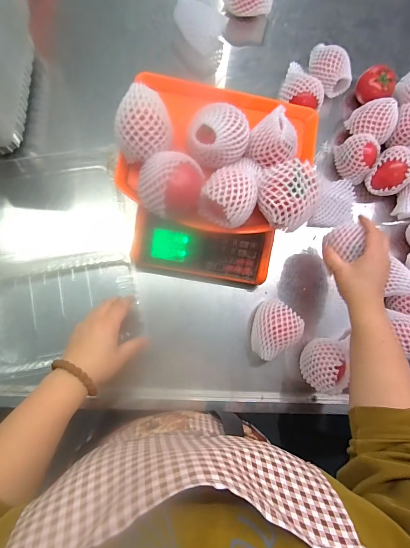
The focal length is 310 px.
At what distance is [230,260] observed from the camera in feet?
1.76

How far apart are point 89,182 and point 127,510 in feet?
1.67

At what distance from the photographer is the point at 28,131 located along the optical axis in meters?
0.58

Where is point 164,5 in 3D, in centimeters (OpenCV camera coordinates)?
(-8.1, -53.8, 62.9)

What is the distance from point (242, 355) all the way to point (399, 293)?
28.7 centimetres

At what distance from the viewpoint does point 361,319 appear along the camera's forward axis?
434mm

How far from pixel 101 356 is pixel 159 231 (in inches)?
8.14

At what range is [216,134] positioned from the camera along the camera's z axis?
1.281 ft

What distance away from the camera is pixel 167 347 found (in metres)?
0.53

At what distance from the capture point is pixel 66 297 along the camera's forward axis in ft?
1.76

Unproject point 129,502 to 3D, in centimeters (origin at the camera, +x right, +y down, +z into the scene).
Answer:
(-4.7, 14.1, 19.4)

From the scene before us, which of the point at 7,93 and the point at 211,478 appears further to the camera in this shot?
the point at 7,93

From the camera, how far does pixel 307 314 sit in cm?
62.9

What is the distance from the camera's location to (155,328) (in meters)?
0.53

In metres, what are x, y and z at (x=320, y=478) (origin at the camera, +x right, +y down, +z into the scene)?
(0.097, 0.171, 0.263)

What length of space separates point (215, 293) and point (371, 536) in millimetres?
383

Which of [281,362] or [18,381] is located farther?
[281,362]

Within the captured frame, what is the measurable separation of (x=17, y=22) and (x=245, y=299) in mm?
582

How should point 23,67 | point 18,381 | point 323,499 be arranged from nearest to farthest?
point 323,499
point 18,381
point 23,67

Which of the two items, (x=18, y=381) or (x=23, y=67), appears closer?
(x=18, y=381)

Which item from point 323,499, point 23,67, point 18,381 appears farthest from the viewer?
point 23,67

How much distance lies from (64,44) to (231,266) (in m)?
0.54

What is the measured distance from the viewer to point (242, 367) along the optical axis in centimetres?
56.6
